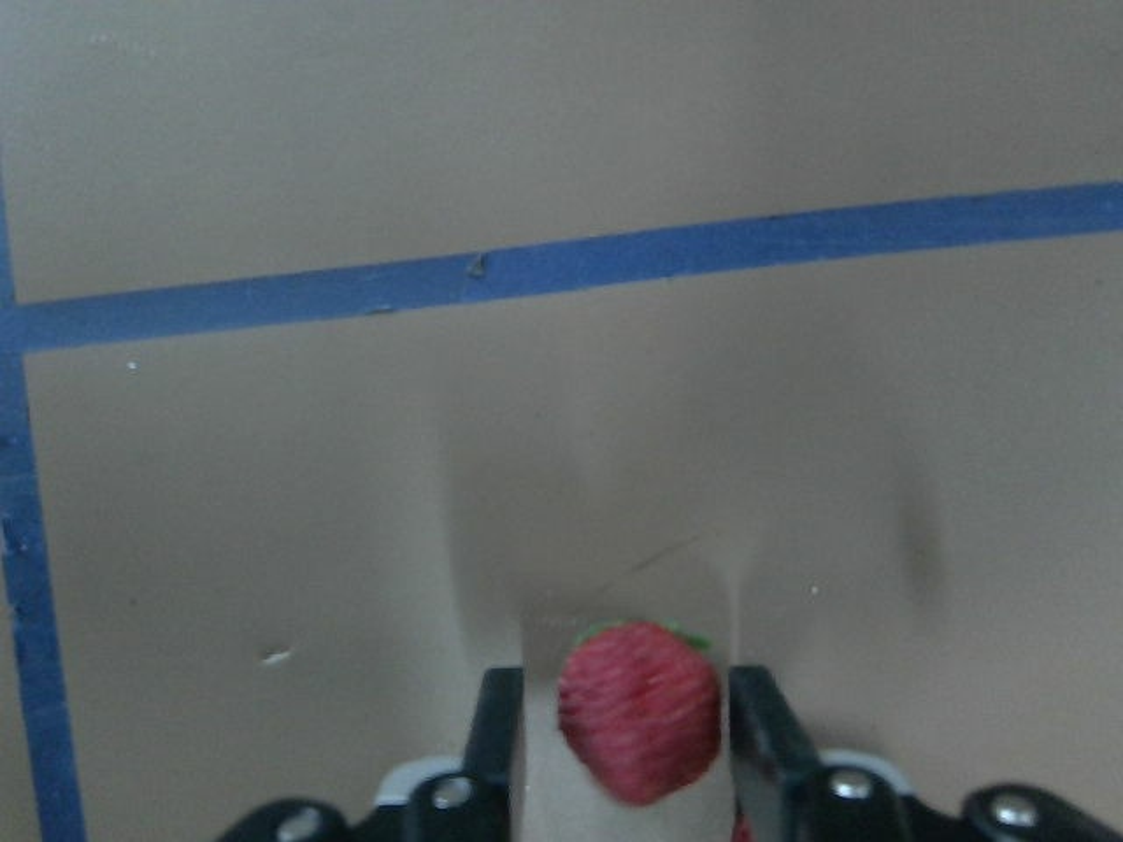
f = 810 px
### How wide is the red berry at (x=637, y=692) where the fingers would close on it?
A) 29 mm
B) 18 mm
A)

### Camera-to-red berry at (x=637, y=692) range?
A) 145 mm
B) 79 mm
A)

